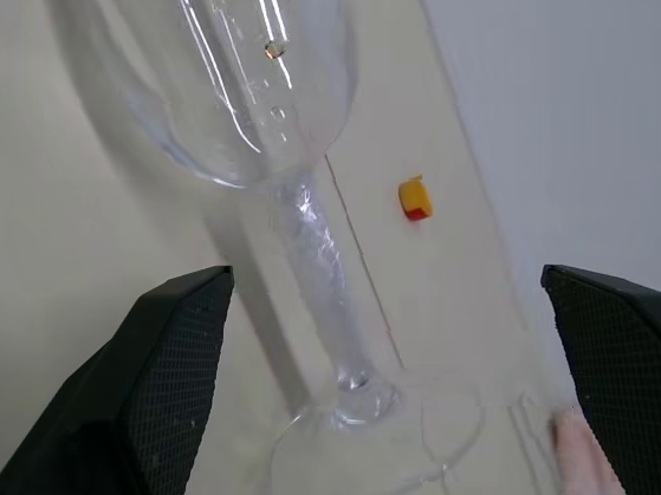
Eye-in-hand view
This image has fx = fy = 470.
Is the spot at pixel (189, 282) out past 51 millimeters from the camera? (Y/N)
Y.
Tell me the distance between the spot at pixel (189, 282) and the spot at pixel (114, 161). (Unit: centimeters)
approx 6.6 centimeters
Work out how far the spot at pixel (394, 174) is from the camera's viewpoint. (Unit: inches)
Somewhere near 14.1 inches.
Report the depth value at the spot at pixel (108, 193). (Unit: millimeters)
Roughly 127 millimeters from the viewpoint.
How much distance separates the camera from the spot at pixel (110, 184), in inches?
Roughly 5.0 inches.
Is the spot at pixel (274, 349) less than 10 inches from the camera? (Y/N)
Y.
